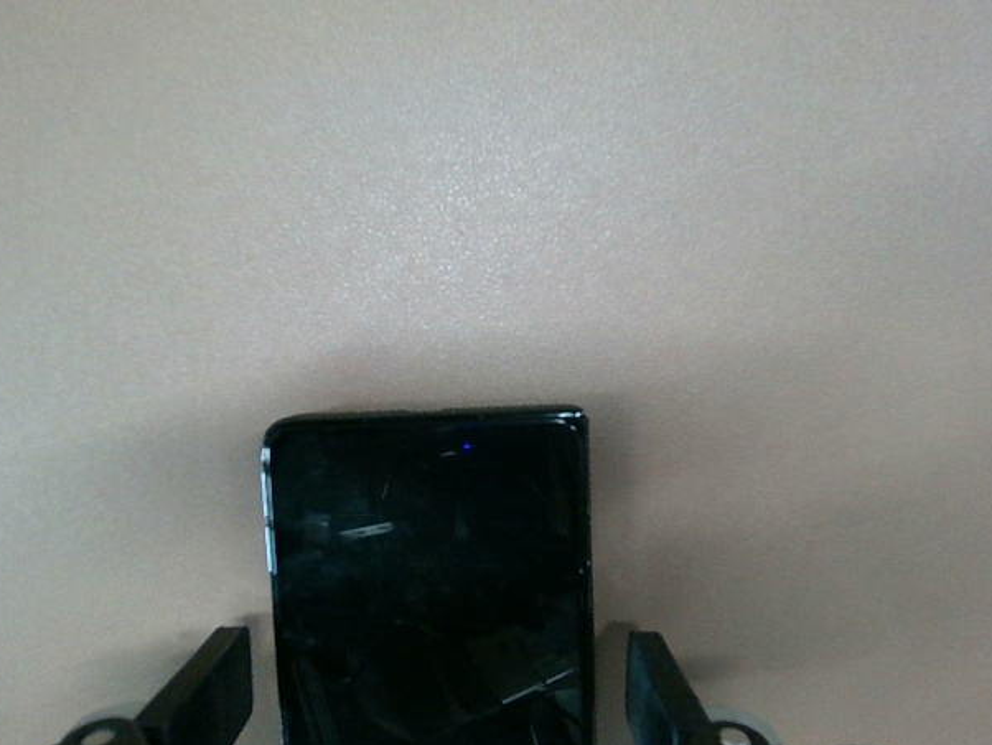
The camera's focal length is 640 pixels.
Straight-line range from the fingertips to the black slab phone @ (425, 595): 3.7 centimetres.
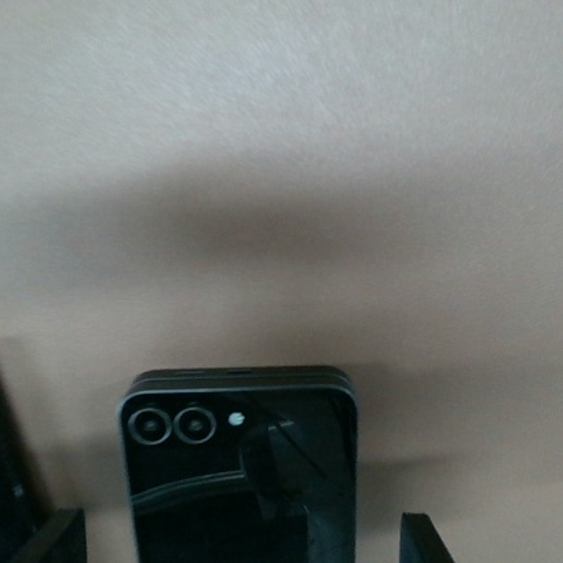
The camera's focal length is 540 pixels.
Straight-line range from the fingertips to the squarish black folded phone: 1.2 centimetres.
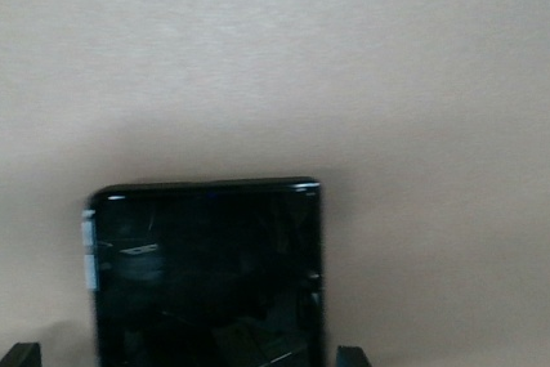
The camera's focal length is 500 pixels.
Straight-line range from the fingertips to the longer black phone: 2.5 centimetres.
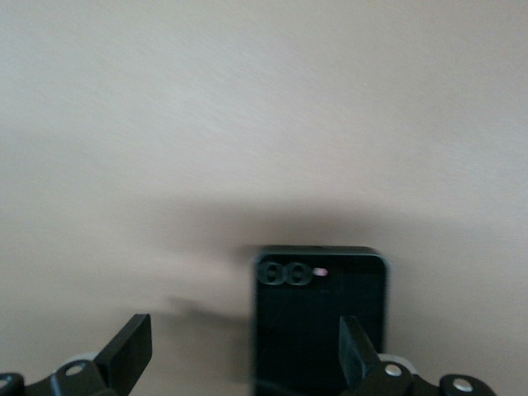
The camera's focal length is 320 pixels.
Straight-line range from the fingertips to the squarish black folded phone @ (309, 327): 3.3 centimetres.
